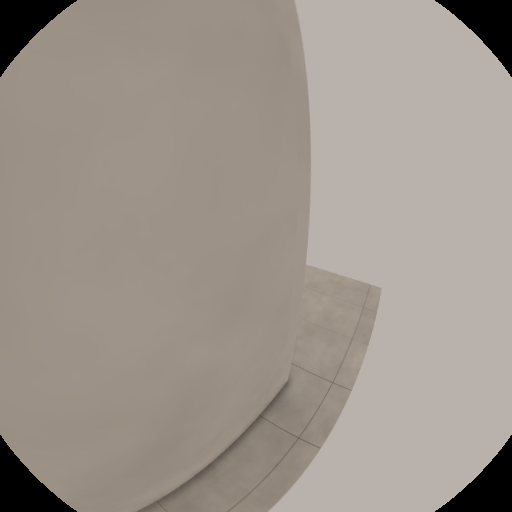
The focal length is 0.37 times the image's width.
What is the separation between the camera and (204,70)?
0.11 m

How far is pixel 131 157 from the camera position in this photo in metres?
0.10

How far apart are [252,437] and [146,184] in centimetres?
82.9

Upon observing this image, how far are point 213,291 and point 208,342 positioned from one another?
75 mm

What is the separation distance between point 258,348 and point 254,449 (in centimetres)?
53.3

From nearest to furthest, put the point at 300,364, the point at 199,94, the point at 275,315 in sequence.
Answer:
the point at 199,94
the point at 275,315
the point at 300,364

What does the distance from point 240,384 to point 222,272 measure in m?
0.28

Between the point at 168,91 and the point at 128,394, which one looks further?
the point at 128,394

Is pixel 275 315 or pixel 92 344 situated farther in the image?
pixel 275 315

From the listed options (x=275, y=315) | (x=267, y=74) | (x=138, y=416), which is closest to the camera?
(x=138, y=416)

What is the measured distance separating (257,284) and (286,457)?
2.308ft

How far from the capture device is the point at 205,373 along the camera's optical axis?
0.765ft

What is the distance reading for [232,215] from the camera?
0.664 ft

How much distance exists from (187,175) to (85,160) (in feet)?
0.29

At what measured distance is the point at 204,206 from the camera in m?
0.17

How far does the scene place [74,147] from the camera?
0.07m

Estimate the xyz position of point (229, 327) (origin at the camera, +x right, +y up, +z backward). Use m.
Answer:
(-0.038, -0.101, -0.252)

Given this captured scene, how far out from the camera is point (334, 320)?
1.02m

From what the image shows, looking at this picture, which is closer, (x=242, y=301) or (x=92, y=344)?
(x=92, y=344)

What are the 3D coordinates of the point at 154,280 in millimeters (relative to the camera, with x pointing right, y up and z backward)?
(-88, -21, -146)

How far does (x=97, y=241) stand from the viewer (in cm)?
9.9

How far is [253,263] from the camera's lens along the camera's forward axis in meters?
0.26

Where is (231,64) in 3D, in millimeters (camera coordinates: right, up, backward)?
(-27, 208, -127)
